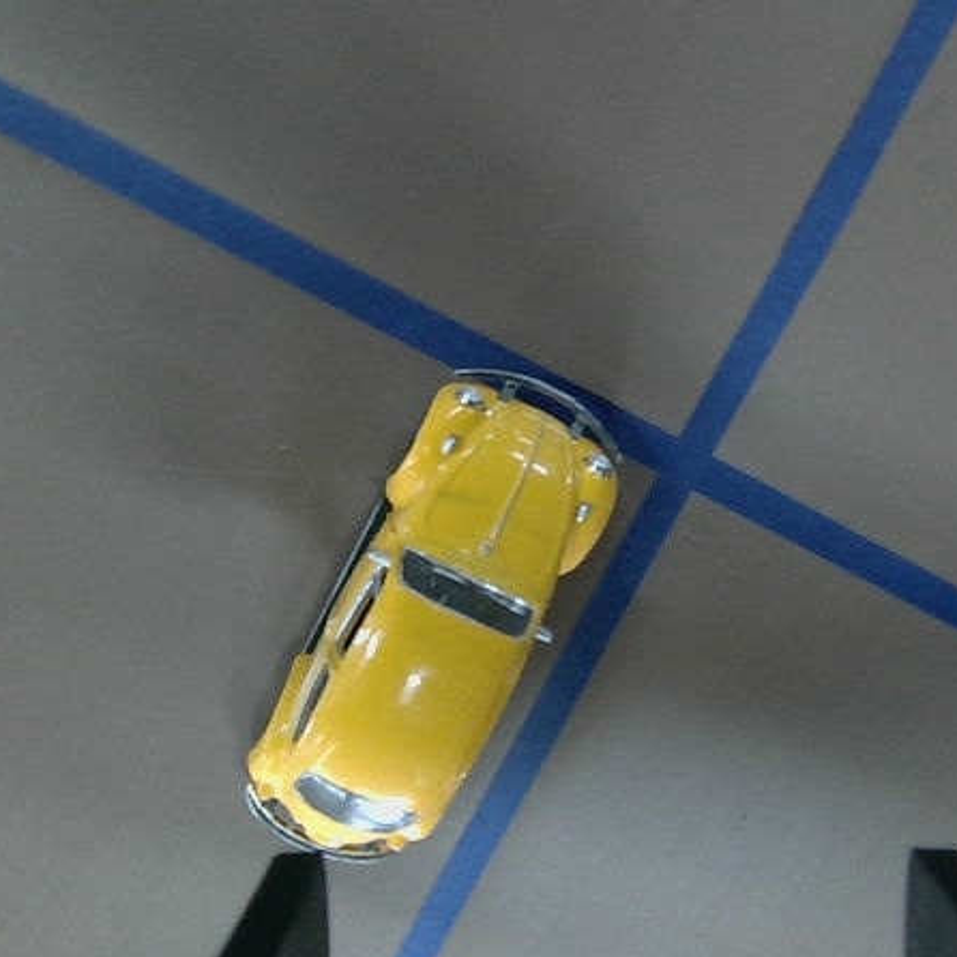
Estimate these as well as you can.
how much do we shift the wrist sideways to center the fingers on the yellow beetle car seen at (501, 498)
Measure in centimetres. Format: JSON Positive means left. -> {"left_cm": 2.2}
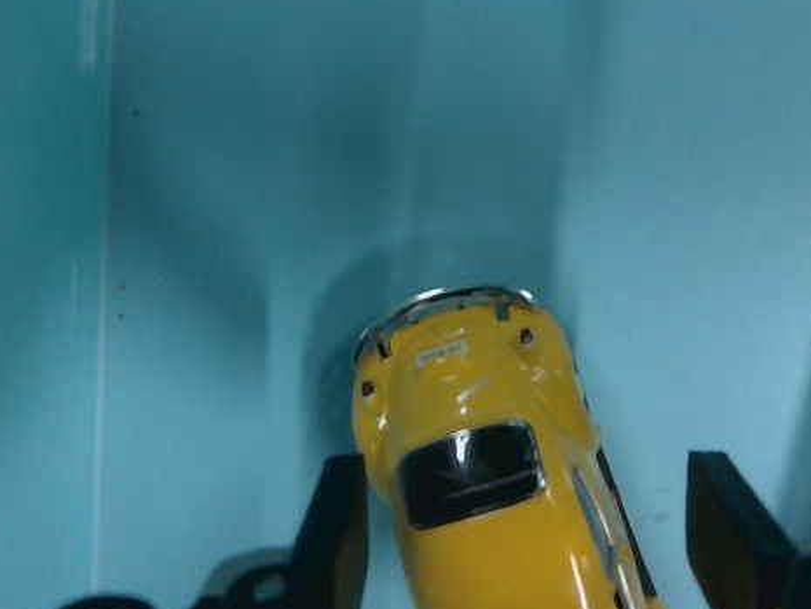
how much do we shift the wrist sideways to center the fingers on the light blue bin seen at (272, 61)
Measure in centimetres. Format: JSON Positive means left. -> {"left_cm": 5.2}
